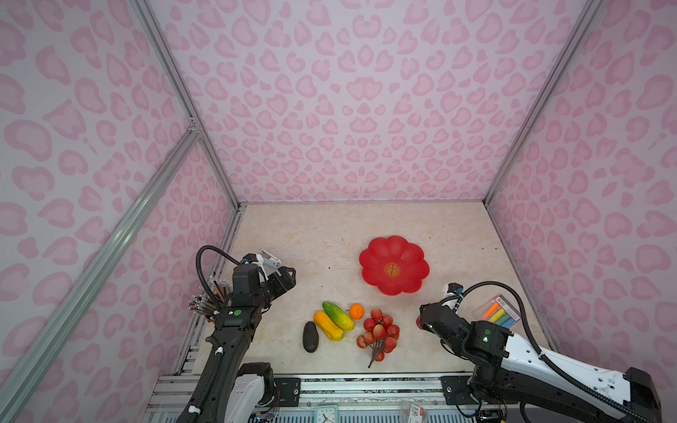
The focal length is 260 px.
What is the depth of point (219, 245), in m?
1.14
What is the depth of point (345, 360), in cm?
80.3
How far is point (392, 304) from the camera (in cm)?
92.8
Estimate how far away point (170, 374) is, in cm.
82.7
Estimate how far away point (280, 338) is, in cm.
84.7
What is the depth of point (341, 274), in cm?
100.0
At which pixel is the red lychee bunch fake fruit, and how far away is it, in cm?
(380, 334), 76.6 cm
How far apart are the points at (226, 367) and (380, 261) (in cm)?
66.3
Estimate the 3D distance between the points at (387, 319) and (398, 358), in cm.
12.3
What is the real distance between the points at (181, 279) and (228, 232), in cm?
33.4
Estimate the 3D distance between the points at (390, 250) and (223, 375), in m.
0.72
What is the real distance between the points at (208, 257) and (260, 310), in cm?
57.7
